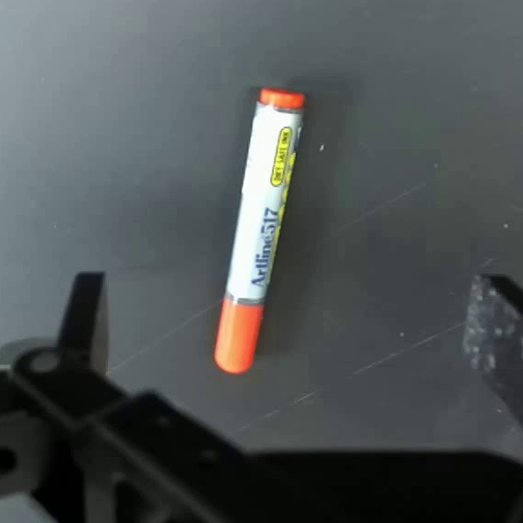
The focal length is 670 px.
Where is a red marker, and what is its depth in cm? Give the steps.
Position in the image: (261, 229)
Opposite edges: (229, 372), (283, 89)
Size in pixels = sqrt((283 - 229)**2 + (372 - 89)**2) = 288 px
True size ~ 13.0 cm
Depth = focal length * true size / size in pixels = 670 * 13.0 / 288 = 30.2 cm
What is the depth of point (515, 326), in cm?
13.9
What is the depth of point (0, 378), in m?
0.117
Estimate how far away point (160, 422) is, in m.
0.092
